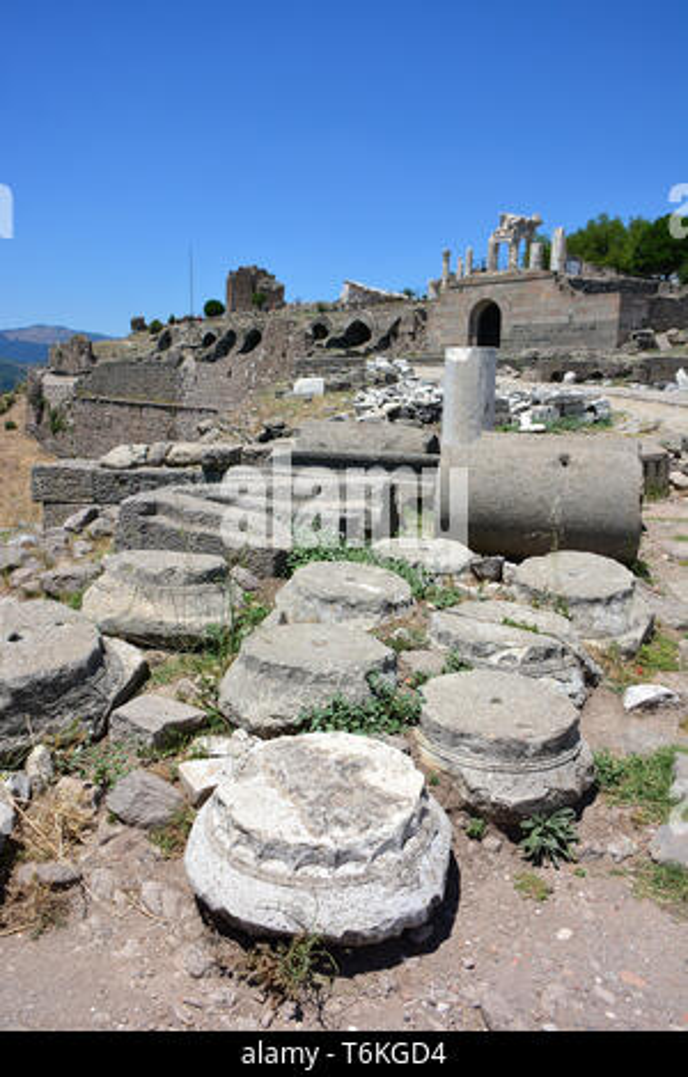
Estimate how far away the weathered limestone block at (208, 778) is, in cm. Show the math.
Edge pixels: (177, 770), (230, 770)
True size: about 22.6 cm
Size in pixels = 230 - 177 = 53 px
Focal length: about 750 px
Distance = focal length * true size / size in pixels = 750 * 22.6 / 53 = 319.8 cm
